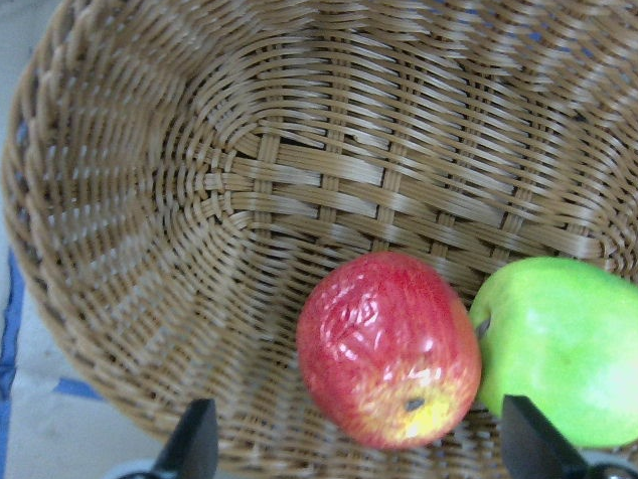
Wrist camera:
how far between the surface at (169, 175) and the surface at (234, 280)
approximately 6.2 cm
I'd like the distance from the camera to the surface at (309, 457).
approximately 21.5 cm
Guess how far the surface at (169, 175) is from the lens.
approximately 23.3 cm
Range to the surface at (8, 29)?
approximately 22.3 cm
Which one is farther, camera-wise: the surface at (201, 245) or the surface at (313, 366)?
the surface at (201, 245)
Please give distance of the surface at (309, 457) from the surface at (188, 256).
approximately 11.4 cm
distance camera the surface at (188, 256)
approximately 24.2 cm
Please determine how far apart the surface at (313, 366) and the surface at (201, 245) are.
approximately 9.1 cm
